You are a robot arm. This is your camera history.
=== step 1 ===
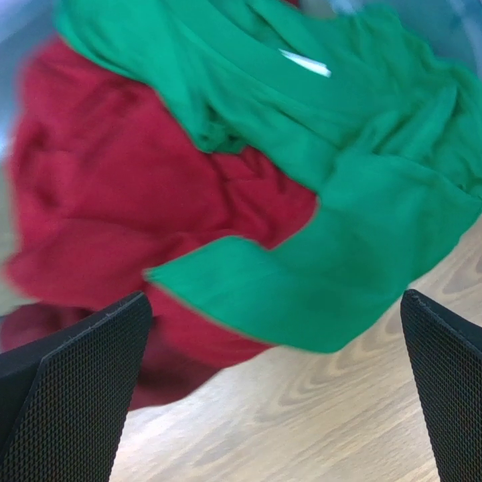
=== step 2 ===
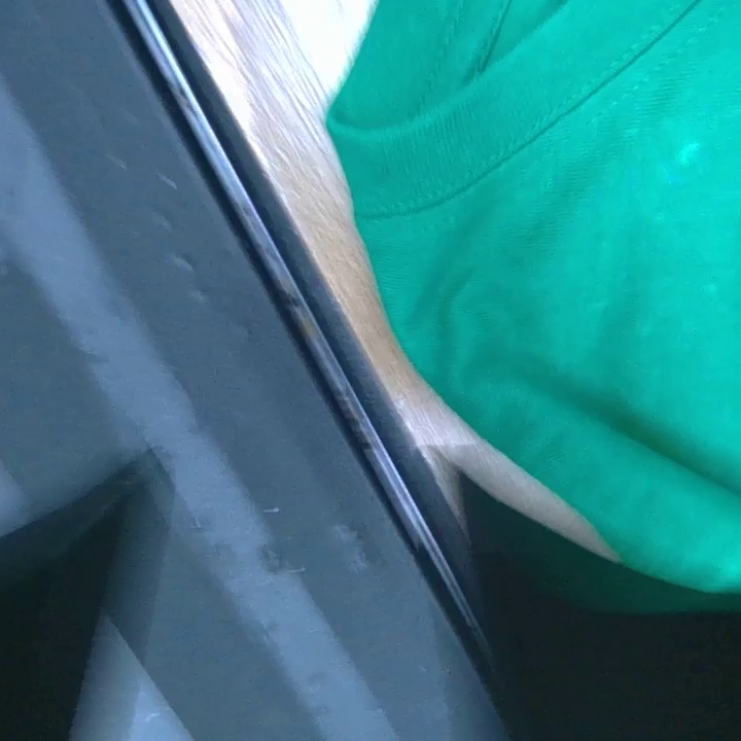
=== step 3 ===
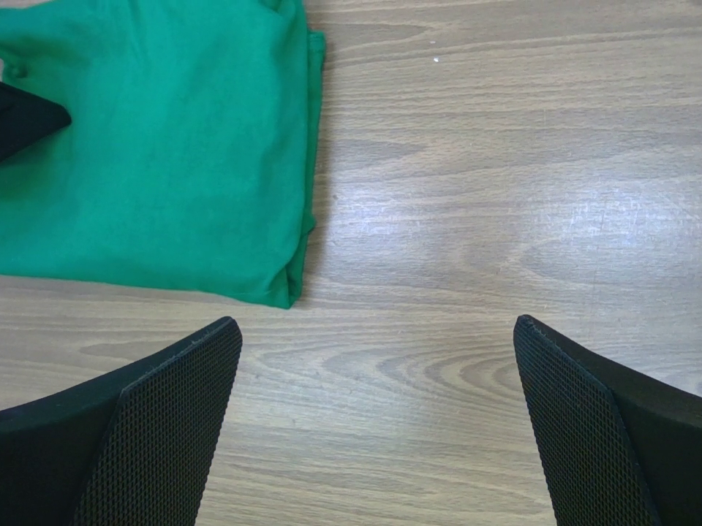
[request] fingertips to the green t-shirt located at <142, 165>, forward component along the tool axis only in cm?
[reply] Around 15.4 cm to go.
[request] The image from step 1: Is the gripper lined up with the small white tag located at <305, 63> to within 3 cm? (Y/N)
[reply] Y
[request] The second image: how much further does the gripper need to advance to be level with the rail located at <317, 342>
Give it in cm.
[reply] Looks like 4.4 cm.
